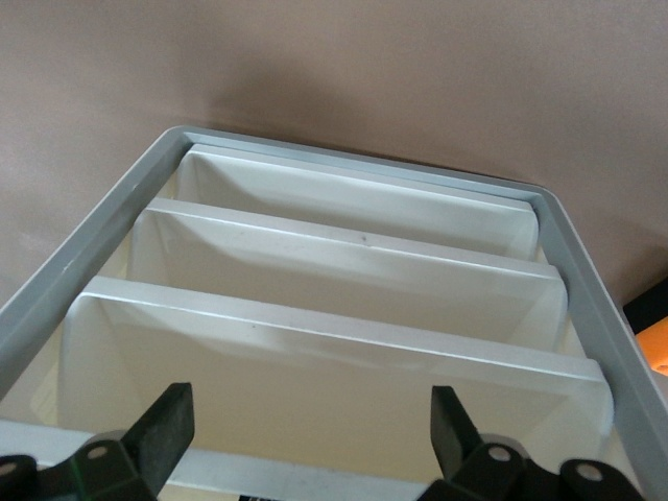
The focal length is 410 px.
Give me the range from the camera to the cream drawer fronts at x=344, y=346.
18.9cm

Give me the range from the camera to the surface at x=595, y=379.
18.4cm

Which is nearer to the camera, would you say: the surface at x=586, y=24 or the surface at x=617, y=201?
the surface at x=586, y=24

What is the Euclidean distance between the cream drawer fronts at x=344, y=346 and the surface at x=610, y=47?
22.8cm

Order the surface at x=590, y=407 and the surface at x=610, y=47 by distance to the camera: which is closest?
the surface at x=590, y=407

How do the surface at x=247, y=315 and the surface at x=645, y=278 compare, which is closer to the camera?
the surface at x=247, y=315

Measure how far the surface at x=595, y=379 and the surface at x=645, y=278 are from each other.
20.9cm

